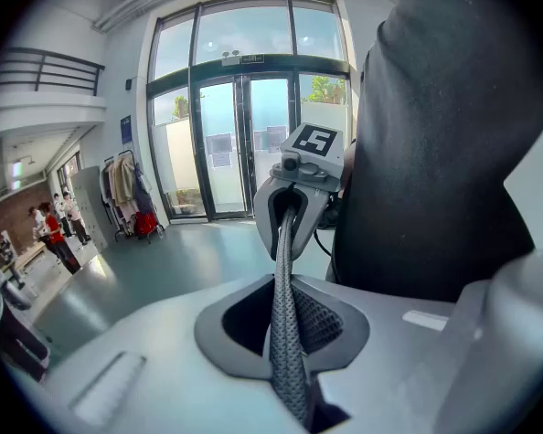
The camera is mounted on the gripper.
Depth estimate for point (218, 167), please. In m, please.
Around 1.87 m.
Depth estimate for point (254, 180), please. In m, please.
Around 1.93 m.
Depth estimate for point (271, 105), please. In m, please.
Around 1.50 m.
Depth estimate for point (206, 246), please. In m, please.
Around 1.65 m.
